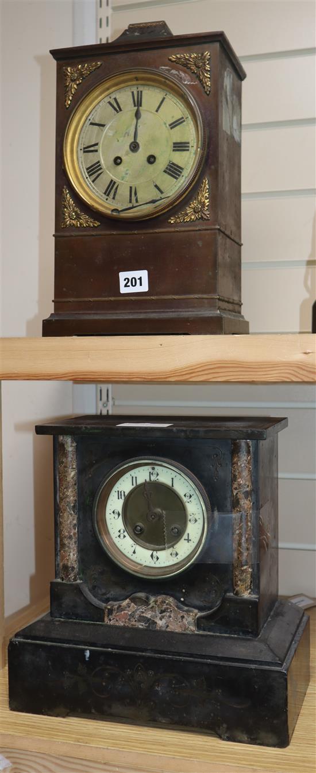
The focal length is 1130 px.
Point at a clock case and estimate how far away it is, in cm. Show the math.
Pixel: (219, 585)
Edge pixels: (166, 418), (173, 726)
Size in the image = sqrt((173 - 166)^2 + (726 - 418)^2) = 308 px
Real size ≈ 31.3 cm
Depth = focal length * real size / size in the image = 1130 * 31.3 / 308 = 114.8 cm
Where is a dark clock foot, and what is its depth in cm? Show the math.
Pixel: (166, 676)
Edge pixels: (8, 668), (307, 683)
Size in the image = sqrt((307 - 8)^2 + (683 - 668)^2) = 299 px
Real size ≈ 29.8 cm
Depth = focal length * real size / size in the image = 1130 * 29.8 / 299 = 112.6 cm
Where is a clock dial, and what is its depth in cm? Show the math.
Pixel: (134, 145)
Edge pixels: (101, 211), (168, 78)
Size in the image = sqrt((168 - 101)^2 + (211 - 78)^2) = 149 px
Real size ≈ 15.4 cm
Depth = focal length * real size / size in the image = 1130 * 15.4 / 149 = 116.8 cm
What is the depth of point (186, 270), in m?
1.163
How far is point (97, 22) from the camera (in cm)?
152.9
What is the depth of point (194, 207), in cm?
116.2
